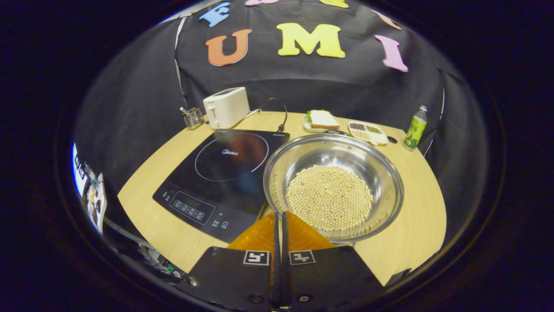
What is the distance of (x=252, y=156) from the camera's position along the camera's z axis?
0.324 meters

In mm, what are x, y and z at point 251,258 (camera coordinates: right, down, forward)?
(-15, 65, 61)

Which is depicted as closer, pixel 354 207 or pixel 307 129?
pixel 354 207

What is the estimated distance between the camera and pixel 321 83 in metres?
0.603

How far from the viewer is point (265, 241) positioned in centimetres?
8.9

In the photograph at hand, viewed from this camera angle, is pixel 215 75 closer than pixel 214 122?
No

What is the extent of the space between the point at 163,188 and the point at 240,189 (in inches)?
8.06

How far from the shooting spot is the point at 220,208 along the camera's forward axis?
0.704 ft

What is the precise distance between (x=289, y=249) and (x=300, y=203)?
0.584ft

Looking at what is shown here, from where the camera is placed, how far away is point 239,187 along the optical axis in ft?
0.825

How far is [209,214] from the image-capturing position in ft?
0.669

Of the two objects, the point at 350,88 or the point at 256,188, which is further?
the point at 350,88

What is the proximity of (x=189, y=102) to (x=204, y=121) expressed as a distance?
31.5 centimetres

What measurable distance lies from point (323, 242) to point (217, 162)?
0.295m

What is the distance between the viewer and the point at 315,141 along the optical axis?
33.3 cm

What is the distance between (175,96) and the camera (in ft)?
2.113

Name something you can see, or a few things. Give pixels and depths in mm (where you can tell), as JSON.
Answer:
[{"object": "light wooden table", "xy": [415, 225]}, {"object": "wide round stainless steel pot", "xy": [333, 186], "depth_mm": 275}]

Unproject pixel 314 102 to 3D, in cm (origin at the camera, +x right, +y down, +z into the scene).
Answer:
(19.8, -34.9, 68.7)
